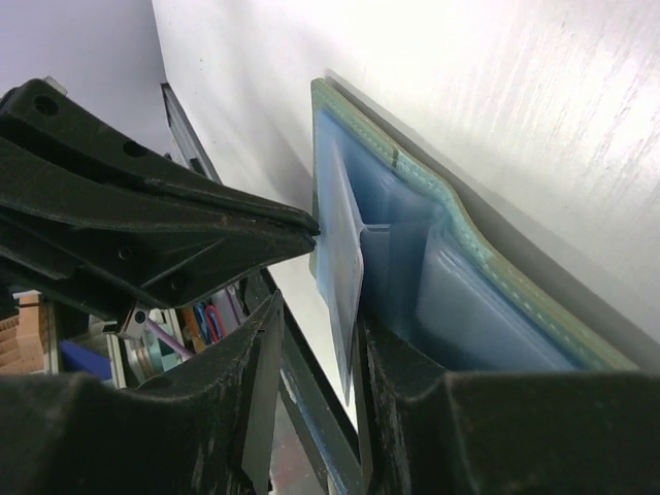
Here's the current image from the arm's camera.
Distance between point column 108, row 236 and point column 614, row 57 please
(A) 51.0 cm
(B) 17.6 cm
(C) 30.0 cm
(B) 17.6 cm
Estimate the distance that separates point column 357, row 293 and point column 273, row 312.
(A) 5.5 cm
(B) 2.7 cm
(B) 2.7 cm
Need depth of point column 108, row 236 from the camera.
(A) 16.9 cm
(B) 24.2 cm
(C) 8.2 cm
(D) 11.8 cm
(A) 16.9 cm
